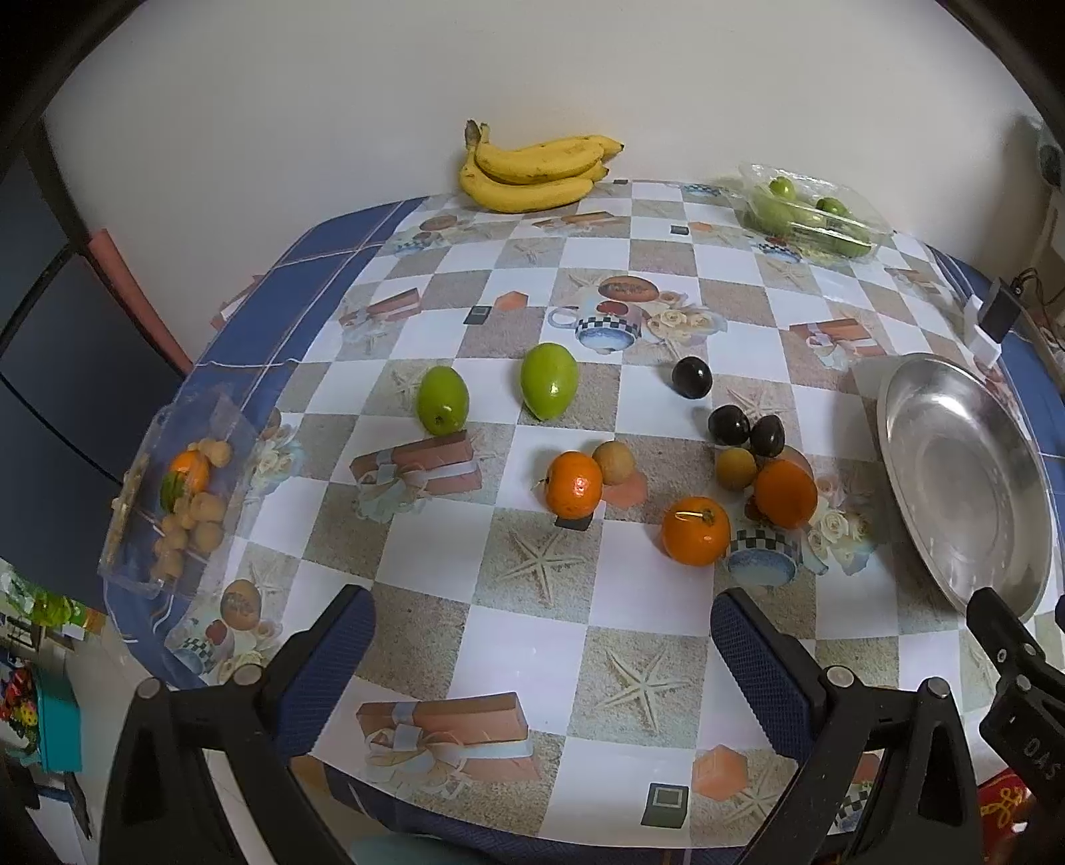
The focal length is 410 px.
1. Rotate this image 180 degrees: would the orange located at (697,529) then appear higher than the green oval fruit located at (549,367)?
yes
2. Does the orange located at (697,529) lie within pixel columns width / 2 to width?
yes
